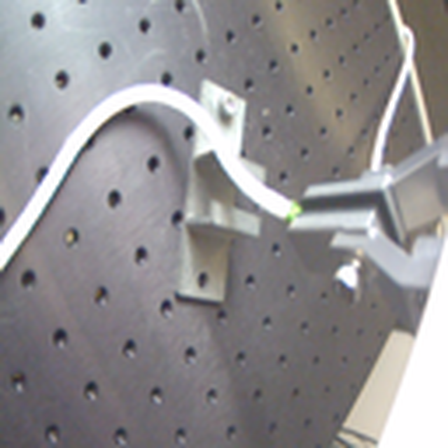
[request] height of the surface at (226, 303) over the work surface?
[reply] 0.000 m
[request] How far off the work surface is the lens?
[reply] 0.167 m
